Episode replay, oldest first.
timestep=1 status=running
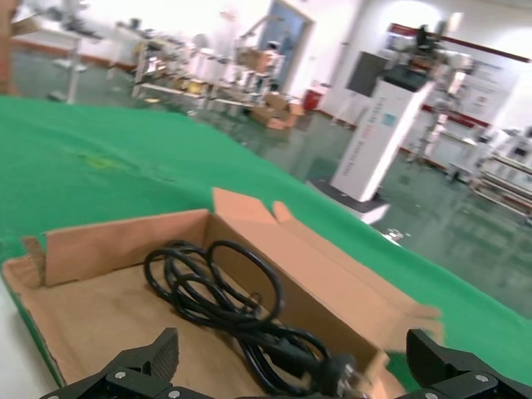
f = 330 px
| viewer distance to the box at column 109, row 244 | 30 centimetres |
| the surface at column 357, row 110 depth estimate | 623 centimetres |
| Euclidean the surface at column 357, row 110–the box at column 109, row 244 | 647 centimetres |
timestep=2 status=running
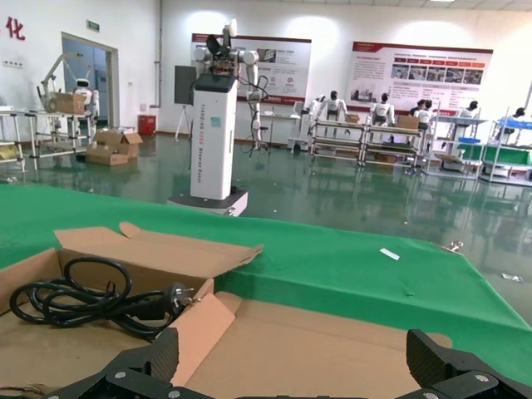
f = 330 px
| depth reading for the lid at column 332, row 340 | 40 centimetres |
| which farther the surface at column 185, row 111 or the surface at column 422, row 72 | the surface at column 185, row 111 |
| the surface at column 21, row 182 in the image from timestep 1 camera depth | 40 centimetres |
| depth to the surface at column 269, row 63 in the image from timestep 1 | 473 centimetres |
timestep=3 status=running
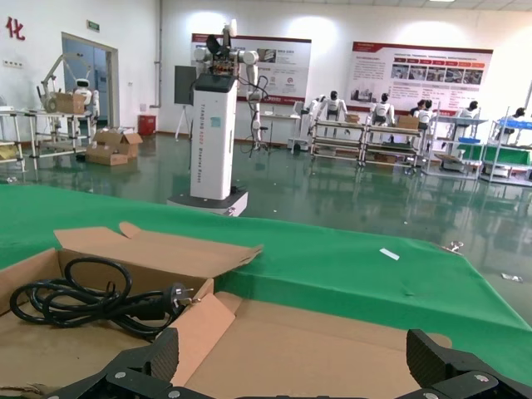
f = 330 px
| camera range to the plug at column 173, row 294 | 37 centimetres |
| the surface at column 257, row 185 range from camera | 418 centimetres |
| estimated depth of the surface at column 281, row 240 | 69 centimetres |
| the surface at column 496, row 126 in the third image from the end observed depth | 526 centimetres |
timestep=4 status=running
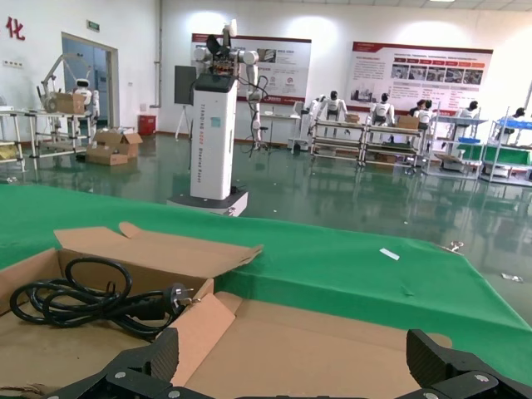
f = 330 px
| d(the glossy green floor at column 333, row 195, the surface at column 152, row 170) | 246 centimetres |
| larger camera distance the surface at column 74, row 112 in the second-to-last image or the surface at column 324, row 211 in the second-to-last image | the surface at column 74, row 112 in the second-to-last image |
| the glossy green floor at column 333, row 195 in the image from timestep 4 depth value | 402 centimetres |
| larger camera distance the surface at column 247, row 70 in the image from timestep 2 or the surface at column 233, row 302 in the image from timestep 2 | the surface at column 247, row 70 in the image from timestep 2 |
